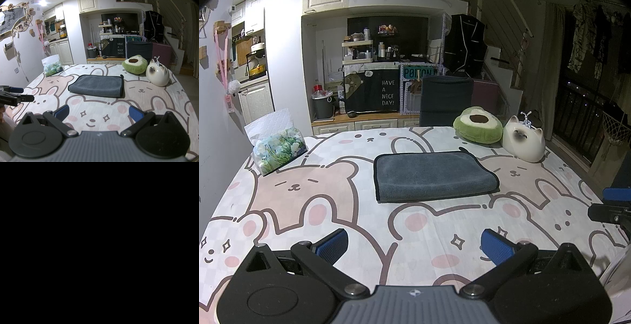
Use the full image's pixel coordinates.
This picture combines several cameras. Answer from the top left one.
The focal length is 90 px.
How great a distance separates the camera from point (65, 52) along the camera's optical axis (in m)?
2.426

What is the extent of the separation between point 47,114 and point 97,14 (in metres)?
2.680

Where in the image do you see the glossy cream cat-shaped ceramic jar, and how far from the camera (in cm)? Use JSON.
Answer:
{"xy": [157, 74], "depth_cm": 43.5}

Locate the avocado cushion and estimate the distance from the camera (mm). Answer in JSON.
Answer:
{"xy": [134, 65], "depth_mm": 541}

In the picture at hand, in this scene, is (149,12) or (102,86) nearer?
(102,86)

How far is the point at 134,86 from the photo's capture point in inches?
19.21

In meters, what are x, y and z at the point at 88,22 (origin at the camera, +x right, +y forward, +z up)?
(-0.312, 2.129, 1.740)

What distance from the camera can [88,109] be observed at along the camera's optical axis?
0.400 m

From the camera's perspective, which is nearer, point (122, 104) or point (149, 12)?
point (122, 104)

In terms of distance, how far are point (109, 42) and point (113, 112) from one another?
6.680 feet

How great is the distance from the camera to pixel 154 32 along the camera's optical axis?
148.0 centimetres

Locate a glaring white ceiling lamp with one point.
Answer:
[42,2]

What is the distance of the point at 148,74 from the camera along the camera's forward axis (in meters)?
0.508

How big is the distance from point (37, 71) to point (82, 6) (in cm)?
175.1

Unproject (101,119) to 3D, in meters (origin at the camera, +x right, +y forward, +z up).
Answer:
(0.008, 0.350, -0.136)

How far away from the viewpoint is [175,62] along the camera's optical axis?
1692 mm

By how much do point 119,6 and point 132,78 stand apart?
1.825 meters

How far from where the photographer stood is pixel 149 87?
0.467 meters

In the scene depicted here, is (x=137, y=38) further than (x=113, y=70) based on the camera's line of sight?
Yes

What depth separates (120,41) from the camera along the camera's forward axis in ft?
6.412
